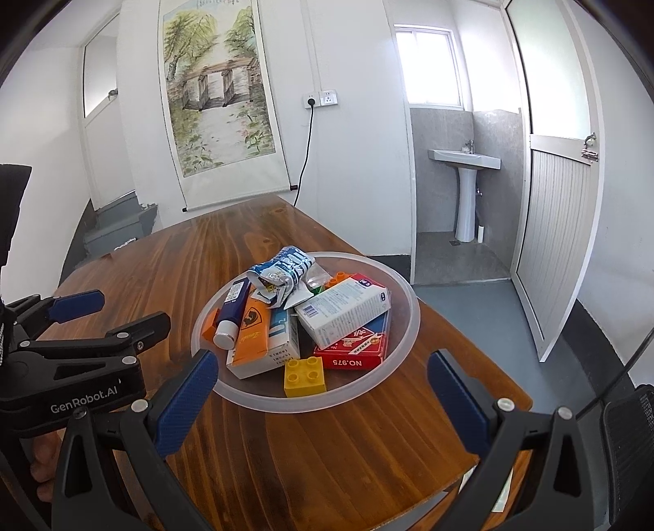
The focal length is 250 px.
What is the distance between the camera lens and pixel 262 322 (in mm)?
208

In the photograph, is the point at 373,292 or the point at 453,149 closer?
the point at 373,292

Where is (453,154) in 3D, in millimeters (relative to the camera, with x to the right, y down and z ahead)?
(1044, -986, 1613)

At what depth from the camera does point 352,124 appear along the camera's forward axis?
43.32 inches

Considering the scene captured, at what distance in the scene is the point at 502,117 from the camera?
114.3 cm

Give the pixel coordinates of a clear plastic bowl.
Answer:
[404,323]

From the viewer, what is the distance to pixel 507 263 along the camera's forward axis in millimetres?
1502

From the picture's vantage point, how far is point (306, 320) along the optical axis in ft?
0.683

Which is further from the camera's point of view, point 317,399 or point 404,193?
point 404,193

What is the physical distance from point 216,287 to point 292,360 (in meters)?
0.229

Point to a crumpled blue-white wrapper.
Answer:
(281, 270)

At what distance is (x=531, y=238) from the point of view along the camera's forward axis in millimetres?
1068

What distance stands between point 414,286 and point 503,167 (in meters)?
1.138

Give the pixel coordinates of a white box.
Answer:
(343, 313)

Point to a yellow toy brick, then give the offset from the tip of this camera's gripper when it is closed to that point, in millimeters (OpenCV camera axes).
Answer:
(305, 376), offset (-14, 39, 57)

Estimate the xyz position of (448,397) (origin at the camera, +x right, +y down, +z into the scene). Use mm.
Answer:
(50, 46, 82)

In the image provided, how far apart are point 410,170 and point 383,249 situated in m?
0.489

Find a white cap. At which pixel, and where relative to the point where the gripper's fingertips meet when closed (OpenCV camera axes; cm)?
(226,335), offset (-8.5, 1.3, 7.9)

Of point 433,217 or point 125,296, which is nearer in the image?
point 125,296

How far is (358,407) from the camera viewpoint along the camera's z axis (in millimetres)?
178

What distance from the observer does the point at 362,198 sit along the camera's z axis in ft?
4.282

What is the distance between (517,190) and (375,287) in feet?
5.659

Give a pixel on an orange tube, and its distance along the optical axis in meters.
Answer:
(249, 331), 0.204 meters
